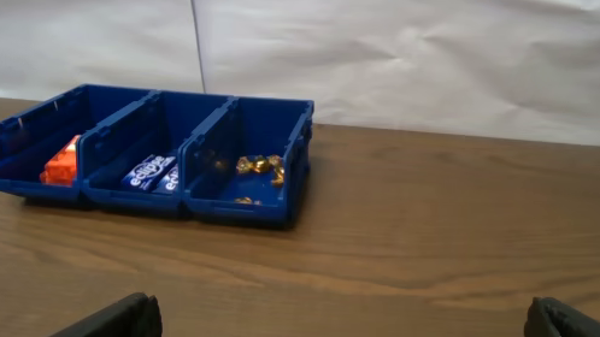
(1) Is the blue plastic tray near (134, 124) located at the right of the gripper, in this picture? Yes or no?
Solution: no
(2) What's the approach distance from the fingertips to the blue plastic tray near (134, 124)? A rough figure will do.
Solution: Roughly 331 millimeters ahead of the tips.
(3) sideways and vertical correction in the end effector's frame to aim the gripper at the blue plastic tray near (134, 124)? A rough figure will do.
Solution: It's 241 millimeters left and 81 millimeters down.
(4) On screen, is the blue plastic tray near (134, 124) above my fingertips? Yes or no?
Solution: Yes.
